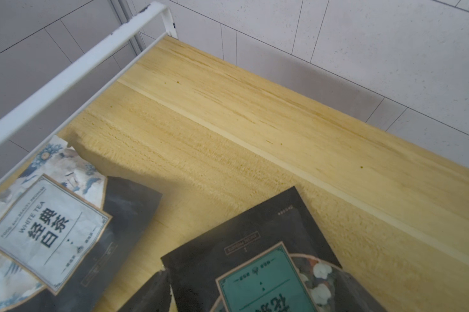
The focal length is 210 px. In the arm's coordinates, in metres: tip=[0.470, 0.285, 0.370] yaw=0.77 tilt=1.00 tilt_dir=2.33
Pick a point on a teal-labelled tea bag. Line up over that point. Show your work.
Teal-labelled tea bag: at (262, 287)
Going straight down, the gripper lands at: (252, 281)
Error right in the picture ≈ 0.005 m
Error up in the picture ≈ -0.002 m
Picture right, in the arm's axes = (cos(yaw), sin(yaw)) = (cos(0.77), sin(0.77)) = (0.718, 0.696)
Picture up, in the arm's axes = (-sin(yaw), cos(yaw)) = (-0.696, 0.718)
Move = error right * picture right + error up * picture up = 0.005 * (0.718, 0.696) + (-0.002) * (-0.696, 0.718) = (0.005, 0.002) m
Target = tip + move = (0.470, 0.285) + (0.005, 0.002) = (0.475, 0.287) m
Length of the move = sqrt(0.005^2 + 0.002^2) = 0.005 m
Already lined up (within 0.02 m)? 0.005 < 0.02, so yes
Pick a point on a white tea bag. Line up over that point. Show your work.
White tea bag: at (44, 231)
Going straight down, the gripper lands at: (252, 281)
Error right in the picture ≈ -0.104 m
Error up in the picture ≈ 0.020 m
Picture right, in the arm's axes = (cos(yaw), sin(yaw)) = (cos(0.77), sin(0.77)) = (0.718, 0.696)
Picture up, in the arm's axes = (-sin(yaw), cos(yaw)) = (-0.696, 0.718)
Move = error right * picture right + error up * picture up = -0.104 * (0.718, 0.696) + 0.020 * (-0.696, 0.718) = (-0.089, -0.058) m
Target = tip + move = (0.470, 0.285) + (-0.089, -0.058) = (0.381, 0.227) m
Length of the move = sqrt((-0.089)^2 + (-0.058)^2) = 0.106 m
Already lined up (within 0.02 m)? 0.106 >= 0.02, so no
